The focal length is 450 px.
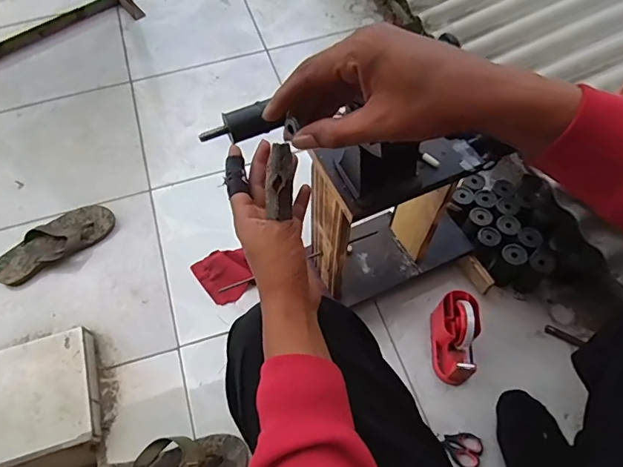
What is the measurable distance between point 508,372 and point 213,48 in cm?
113.7

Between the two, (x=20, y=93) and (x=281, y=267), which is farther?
(x=20, y=93)

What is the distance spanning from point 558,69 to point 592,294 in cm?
46.5

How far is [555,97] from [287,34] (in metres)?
1.21

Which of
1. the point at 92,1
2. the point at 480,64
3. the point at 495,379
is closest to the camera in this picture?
the point at 480,64

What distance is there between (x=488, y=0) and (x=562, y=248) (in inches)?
23.72

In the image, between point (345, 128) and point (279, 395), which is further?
point (279, 395)

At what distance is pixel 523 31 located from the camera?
3.419 feet

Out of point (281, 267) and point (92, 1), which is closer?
point (281, 267)

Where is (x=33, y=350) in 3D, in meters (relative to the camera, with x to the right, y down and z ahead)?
(-0.518, 0.217, 0.812)

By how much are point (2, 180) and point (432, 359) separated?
1094 mm

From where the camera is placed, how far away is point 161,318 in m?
0.91

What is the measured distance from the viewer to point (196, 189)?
1.06 m

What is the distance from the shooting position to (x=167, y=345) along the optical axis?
0.88m

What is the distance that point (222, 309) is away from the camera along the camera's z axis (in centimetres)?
91.1

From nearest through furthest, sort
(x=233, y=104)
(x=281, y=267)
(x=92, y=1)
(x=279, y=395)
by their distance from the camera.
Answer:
(x=279, y=395)
(x=281, y=267)
(x=233, y=104)
(x=92, y=1)

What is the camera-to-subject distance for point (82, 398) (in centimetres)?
77.6

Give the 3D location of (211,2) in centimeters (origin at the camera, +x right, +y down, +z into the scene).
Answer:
(-32.5, -74.2, 144.3)

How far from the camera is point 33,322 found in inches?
35.36

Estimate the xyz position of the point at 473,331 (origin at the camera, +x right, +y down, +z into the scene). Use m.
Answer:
(0.282, 0.172, 0.817)

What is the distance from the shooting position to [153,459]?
29.45 inches

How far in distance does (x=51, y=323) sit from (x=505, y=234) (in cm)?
92.3

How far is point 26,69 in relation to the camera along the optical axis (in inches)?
51.41
